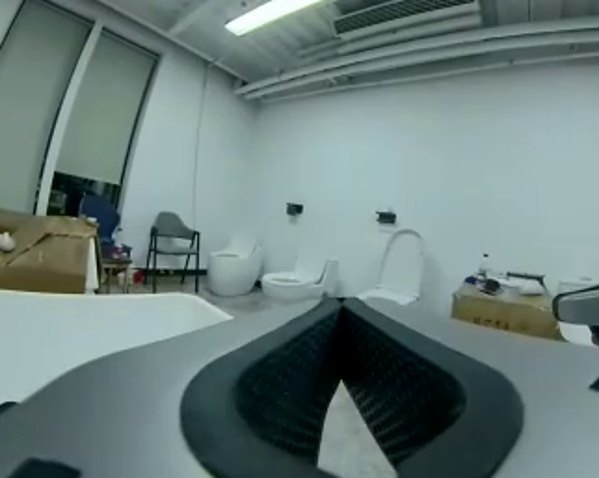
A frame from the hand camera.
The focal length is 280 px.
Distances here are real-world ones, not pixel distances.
How far does point 540,227 sit from point 333,116? -> The Euclidean distance from point 333,116 to point 540,227 measures 241 centimeters.
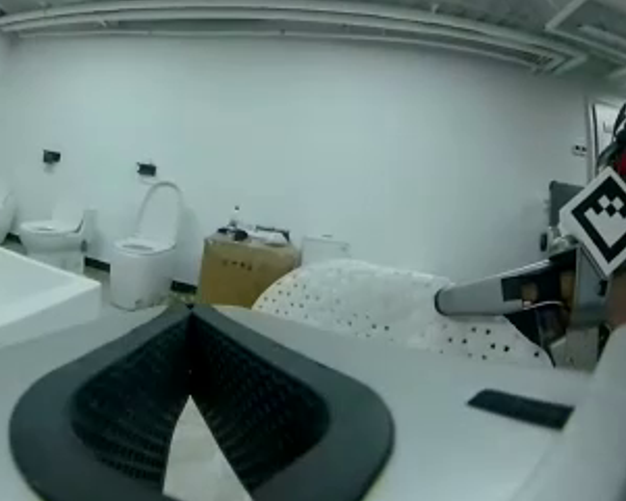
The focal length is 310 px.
How far does point 30,61 sit from point 159,63? -> The Euclidean distance from point 159,63 to point 30,61 measures 178 centimeters.
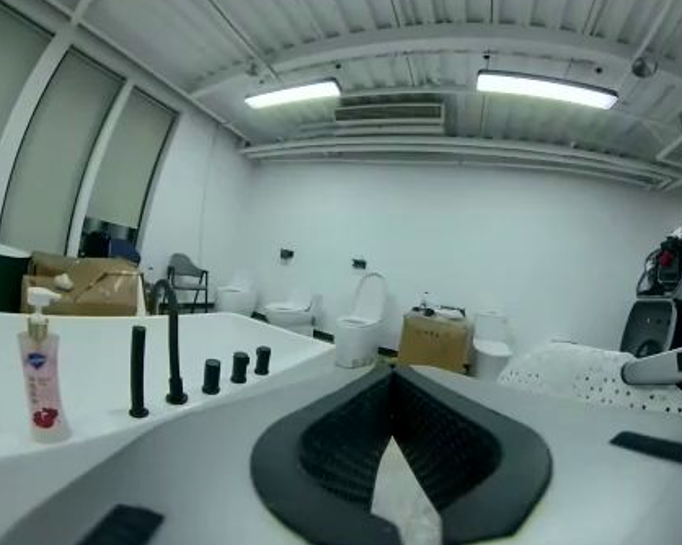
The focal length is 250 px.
How far does point 563,175 sit from point 425,258? -> The Euclidean distance from point 425,258 to point 563,175 measures 213 centimeters.
